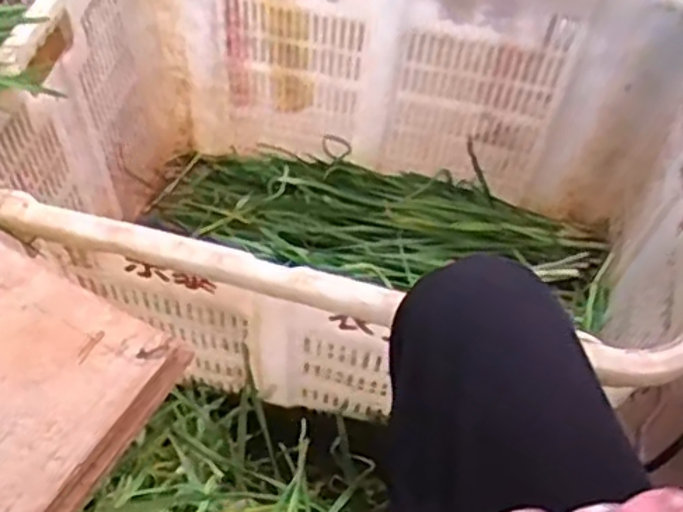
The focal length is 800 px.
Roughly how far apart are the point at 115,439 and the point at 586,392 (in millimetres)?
306

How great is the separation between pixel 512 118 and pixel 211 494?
62.0cm

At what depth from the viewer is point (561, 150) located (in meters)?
1.01

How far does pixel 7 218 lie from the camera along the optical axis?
2.126 feet

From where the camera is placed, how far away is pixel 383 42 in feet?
3.26

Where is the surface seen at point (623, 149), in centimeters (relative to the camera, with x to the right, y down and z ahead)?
(30.5, -11.2, 95.2)

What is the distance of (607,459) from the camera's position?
518 mm

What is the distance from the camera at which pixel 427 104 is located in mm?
1032

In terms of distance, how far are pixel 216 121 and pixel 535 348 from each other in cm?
72.0

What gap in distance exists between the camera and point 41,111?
0.84 metres

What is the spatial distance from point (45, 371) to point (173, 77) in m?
0.65

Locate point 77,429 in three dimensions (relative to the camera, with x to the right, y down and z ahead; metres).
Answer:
(-0.172, 0.113, 0.499)

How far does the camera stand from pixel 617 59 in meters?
0.91

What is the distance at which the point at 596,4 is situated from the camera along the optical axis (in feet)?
2.89

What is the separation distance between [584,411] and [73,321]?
1.142 ft

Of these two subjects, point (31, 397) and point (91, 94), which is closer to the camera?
point (31, 397)

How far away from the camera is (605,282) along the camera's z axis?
933 millimetres

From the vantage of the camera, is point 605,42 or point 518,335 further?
point 605,42

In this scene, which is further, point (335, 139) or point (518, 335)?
point (335, 139)

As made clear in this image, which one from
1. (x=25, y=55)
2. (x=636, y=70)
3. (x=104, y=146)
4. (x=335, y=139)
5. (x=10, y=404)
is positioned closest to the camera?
(x=10, y=404)

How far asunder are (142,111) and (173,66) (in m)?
0.07

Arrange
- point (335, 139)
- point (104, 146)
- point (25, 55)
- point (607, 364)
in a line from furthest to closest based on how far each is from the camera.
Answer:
point (335, 139)
point (104, 146)
point (25, 55)
point (607, 364)

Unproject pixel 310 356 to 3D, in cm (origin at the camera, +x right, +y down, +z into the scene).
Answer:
(-2.9, 9.5, 74.4)
